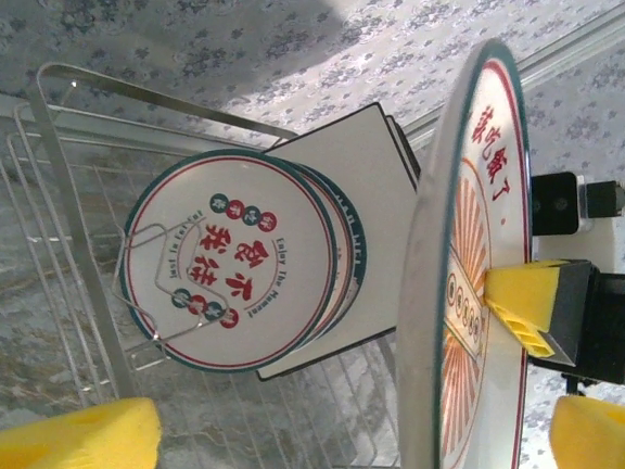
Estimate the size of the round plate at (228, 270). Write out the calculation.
Real size: about 17.9 cm
Edges: (219, 371), (239, 151)
Size in the image = sqrt((239 - 219)^2 + (371 - 151)^2) = 221 px
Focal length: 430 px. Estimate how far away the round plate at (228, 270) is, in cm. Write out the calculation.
Depth = focal length * real size / size in the image = 430 * 17.9 / 221 = 34.8 cm
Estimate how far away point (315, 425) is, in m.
0.51
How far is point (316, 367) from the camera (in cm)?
55.1
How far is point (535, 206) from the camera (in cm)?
28.8
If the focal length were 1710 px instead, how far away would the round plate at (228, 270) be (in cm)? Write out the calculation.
Depth = focal length * real size / size in the image = 1710 * 17.9 / 221 = 138.5 cm
